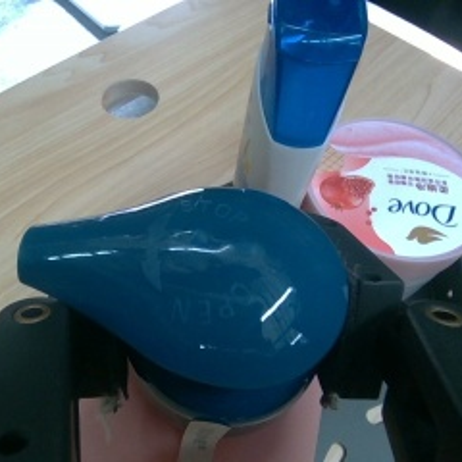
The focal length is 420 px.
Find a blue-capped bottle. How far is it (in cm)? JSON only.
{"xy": [318, 27], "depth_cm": 13.4}
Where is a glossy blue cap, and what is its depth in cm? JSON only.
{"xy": [205, 272], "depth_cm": 7.1}
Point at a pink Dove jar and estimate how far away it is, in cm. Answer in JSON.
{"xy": [397, 185], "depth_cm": 22.0}
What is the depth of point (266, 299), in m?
0.070
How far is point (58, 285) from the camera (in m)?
0.075
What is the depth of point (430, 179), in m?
0.222
